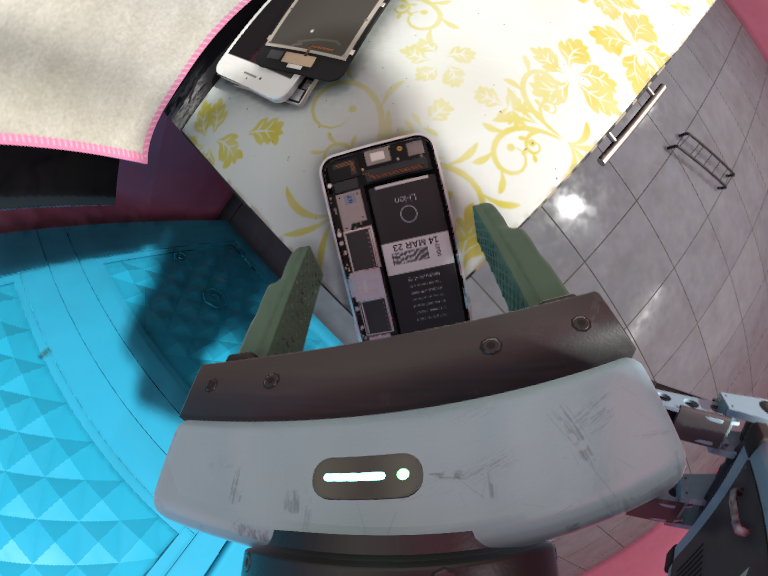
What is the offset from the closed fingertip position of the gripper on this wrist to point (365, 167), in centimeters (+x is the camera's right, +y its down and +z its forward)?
(-1.5, -4.4, 1.1)

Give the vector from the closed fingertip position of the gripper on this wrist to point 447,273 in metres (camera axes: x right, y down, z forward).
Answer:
(0.031, 0.015, 0.015)

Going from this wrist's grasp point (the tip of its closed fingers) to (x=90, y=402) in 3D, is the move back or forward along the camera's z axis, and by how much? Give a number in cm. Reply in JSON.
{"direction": "forward", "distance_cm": 9.6}

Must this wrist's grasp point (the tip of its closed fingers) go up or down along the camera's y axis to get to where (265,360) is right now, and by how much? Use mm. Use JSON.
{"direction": "down", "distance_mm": 42}

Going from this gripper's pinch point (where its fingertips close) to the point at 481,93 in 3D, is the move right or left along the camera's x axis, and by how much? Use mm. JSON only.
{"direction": "right", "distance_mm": 52}

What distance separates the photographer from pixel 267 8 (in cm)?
13.8

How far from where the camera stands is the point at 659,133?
2.146 ft

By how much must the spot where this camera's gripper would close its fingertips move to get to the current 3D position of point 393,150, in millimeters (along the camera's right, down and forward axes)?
(1, -53, 7)

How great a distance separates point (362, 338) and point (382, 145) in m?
0.114

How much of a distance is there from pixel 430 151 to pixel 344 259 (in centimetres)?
7.9

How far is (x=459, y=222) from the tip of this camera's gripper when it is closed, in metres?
0.042

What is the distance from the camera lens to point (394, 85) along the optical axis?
153mm

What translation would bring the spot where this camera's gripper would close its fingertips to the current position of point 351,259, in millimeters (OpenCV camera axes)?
(-23, 7, 21)

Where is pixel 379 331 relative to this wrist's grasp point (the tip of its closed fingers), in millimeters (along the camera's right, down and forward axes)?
(-7, 49, 27)

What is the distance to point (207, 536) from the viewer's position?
0.816 feet

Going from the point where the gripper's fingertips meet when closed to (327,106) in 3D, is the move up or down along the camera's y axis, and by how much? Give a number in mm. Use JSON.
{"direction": "up", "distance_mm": 87}

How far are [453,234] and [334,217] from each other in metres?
0.068

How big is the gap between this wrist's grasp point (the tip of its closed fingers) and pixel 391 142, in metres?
0.059

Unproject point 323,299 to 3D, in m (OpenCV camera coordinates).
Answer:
(-0.187, 0.036, 0.930)

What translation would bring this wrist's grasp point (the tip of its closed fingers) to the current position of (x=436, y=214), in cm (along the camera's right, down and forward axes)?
(2.4, -1.6, 1.0)
